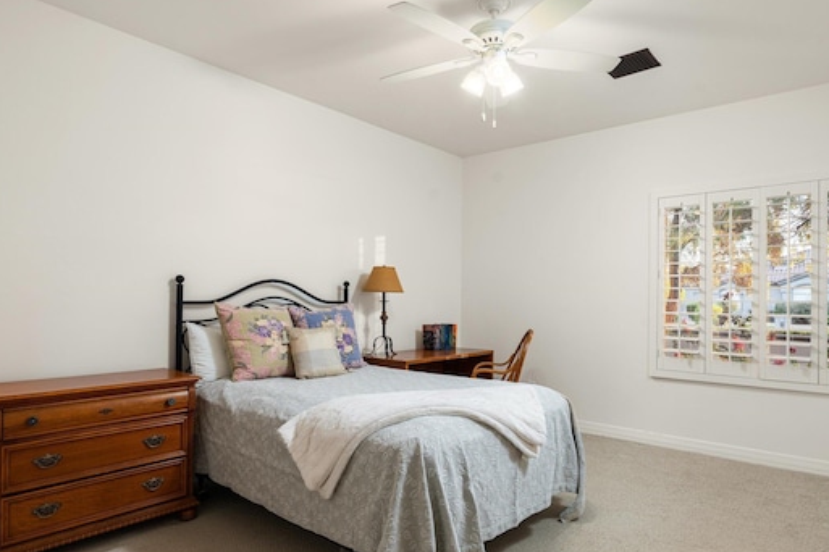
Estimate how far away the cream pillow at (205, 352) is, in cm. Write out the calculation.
Endpoints: (197, 324), (208, 381)
Actual size ≈ 34.4 cm
Apparent size = √((208 - 197)² + (381 - 324)²) = 58 px
Focal length ≈ 540 px
Distance from the camera = focal length · actual size / apparent size = 540 · 34.4 / 58 = 320.3 cm
